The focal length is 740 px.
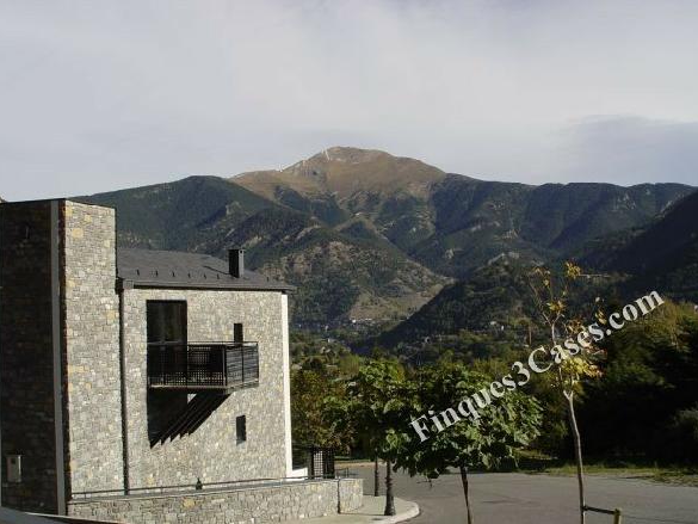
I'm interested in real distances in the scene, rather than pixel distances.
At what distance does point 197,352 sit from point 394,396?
4632mm

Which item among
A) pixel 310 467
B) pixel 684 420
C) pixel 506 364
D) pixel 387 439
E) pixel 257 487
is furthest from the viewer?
pixel 506 364

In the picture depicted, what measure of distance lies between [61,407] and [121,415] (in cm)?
152

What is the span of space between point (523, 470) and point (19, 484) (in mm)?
22094

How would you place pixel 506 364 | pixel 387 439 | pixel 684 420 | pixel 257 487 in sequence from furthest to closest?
1. pixel 506 364
2. pixel 684 420
3. pixel 257 487
4. pixel 387 439

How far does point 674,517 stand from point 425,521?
228 inches

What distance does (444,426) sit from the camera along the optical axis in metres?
13.1

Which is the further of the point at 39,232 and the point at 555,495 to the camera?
the point at 555,495

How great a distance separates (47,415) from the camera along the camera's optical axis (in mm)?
13634

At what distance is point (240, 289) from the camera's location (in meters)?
19.6

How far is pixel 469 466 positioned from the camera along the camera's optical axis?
43.6 ft

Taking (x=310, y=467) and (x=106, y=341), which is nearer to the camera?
(x=106, y=341)

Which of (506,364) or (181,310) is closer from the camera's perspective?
(181,310)

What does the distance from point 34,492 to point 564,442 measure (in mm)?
26385

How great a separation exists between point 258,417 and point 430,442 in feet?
28.3

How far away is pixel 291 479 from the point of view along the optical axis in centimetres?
1881

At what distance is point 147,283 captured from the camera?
15.6 meters

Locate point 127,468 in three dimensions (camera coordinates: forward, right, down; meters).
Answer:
(14.86, -4.48, 4.16)

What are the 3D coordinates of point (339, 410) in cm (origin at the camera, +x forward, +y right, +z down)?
(1836, -24, 369)

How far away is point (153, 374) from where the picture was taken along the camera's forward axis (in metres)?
15.9

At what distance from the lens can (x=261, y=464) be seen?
67.7 feet

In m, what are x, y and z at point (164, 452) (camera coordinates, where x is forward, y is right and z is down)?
(16.21, -4.07, 4.20)

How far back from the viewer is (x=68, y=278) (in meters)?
13.7
